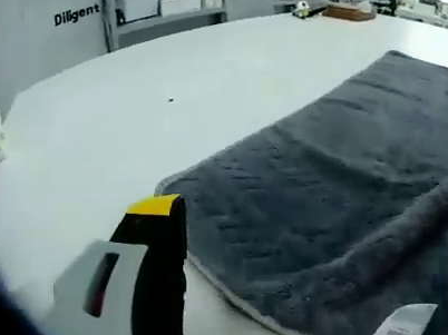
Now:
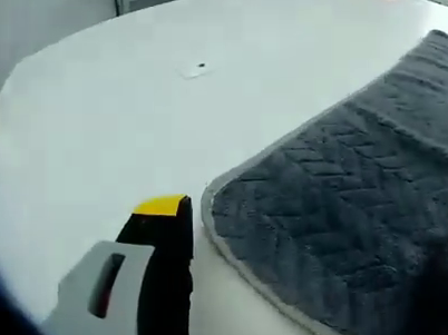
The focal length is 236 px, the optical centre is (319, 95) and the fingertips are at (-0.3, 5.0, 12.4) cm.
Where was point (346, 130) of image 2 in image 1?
[262, 147]
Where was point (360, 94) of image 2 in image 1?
[287, 117]
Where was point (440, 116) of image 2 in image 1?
[357, 132]
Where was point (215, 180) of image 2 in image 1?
[158, 186]
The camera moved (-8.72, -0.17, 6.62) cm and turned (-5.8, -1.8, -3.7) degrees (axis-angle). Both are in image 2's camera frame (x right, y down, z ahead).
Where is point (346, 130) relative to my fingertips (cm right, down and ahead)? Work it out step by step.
Same point in image 1: (262, 147)
Lens distortion: small
With the camera's turn undone = (262, 147) rotated by (5.8, 1.8, 3.7) degrees = (268, 119)
Parallax in x = 268 − 346 = -78 px
Pixels from centre = 268 − 319 = -51 px
Depth = (focal length × move right − pixels from centre × move ahead) / parallax = (236 × (-8.72) − (-51) × 6.62) / (-78) = (-2057.92 − (-337.62)) / (-78) = -1720.3 / (-78) = 22.1 cm
Right of the camera = (x − centre x) × depth / focal length = (346 − 319) × 22.1 / 236 = 2.5 cm
Down from the camera = (y − centre y) × depth / focal length = (130 − 95) × 22.1 / 236 = 3.3 cm
Offset = (right, down, depth) − fingertips = (2.5, 3.3, 22.1) − (-0.3, 5.0, 12.4) = (2.8, -1.7, 9.7) cm
Between the fingers? no
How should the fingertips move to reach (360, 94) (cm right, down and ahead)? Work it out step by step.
Same point in image 1: (287, 117)
Lens distortion: small
With the camera's turn undone = (287, 117) rotated by (5.8, 1.8, 3.7) degrees = (294, 91)
Parallax in x = 294 − 360 = -66 px
Pixels from centre = 294 − 319 = -25 px
Depth = (focal length × move right − pixels from centre × move ahead) / parallax = (236 × (-8.72) − (-25) × 6.62) / (-66) = (-2057.92 − (-165.5)) / (-66) = -1892.42 / (-66) = 28.7 cm
Right of the camera = (x − centre x) × depth / focal length = (360 − 319) × 28.7 / 236 = 5.0 cm
Down from the camera = (y − centre y) × depth / focal length = (94 − 95) × 28.7 / 236 = -0.1 cm
Offset = (right, down, depth) − fingertips = (5.0, -0.1, 28.7) − (-0.3, 5.0, 12.4) = (5.3, -5.1, 16.3) cm
Between the fingers? no
